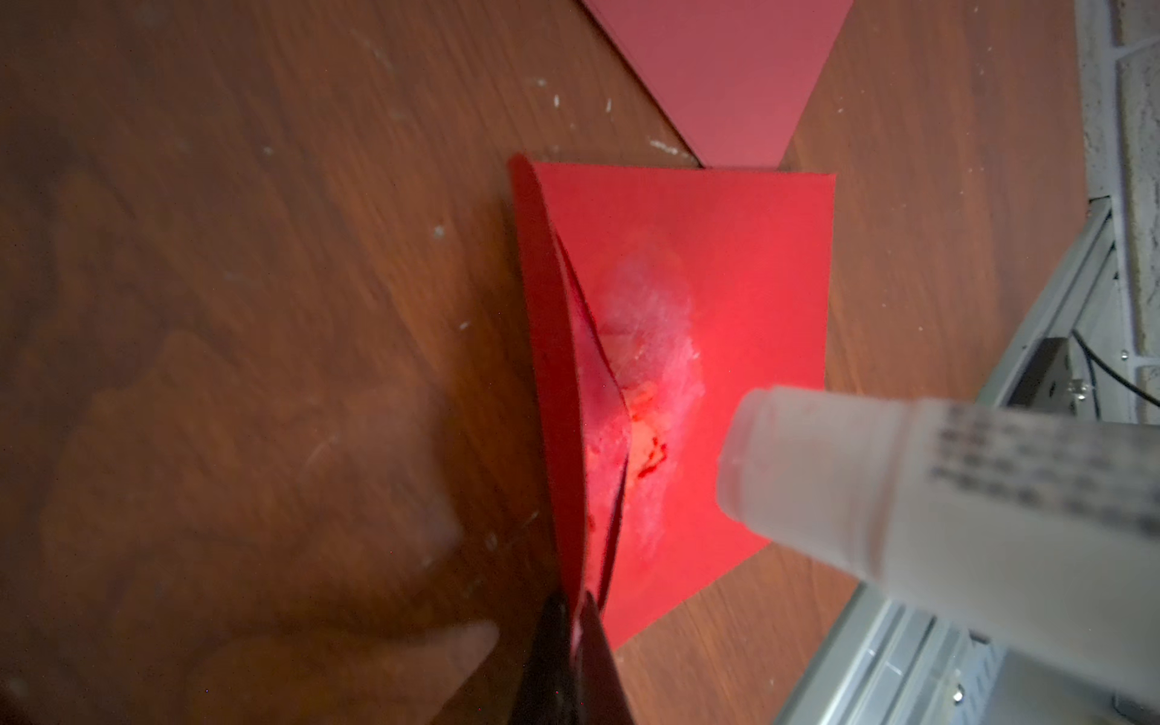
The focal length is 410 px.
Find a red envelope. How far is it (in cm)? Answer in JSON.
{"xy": [674, 265], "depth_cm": 10.2}
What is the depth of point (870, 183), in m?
0.155
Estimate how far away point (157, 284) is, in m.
0.061
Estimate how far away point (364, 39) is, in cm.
7.3
